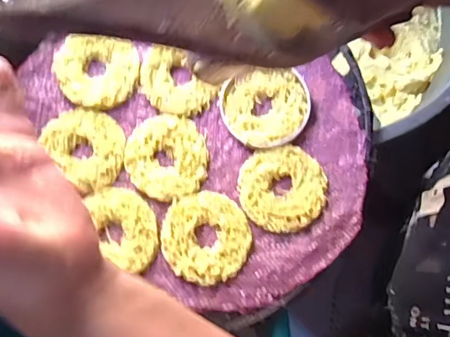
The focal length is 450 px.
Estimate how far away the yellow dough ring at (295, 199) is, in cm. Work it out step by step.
Endpoints: (237, 189), (327, 189)
Real span ≈ 8.3 cm
Apparent span = 327 − 237 = 90 px
Depth = focal length × real span / apparent span = 450 × 8.3 / 90 = 41.5 cm
